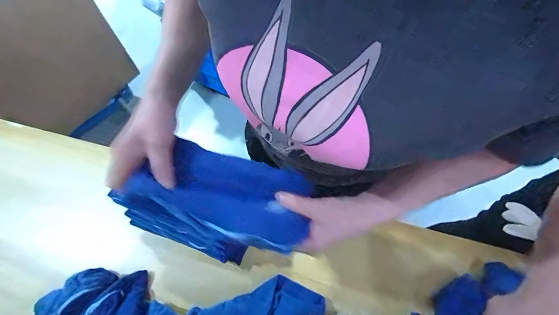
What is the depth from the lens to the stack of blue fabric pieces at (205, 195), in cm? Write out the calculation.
Opposite edges: (131, 174), (309, 227)
Physical size across the line of sight ≈ 24.9 cm
Apparent size = √((309 - 131)² + (227 - 174)²) = 186 px
Focal length ≈ 240 px
Depth = focal length · physical size / apparent size = 240 · 24.9 / 186 = 32.1 cm
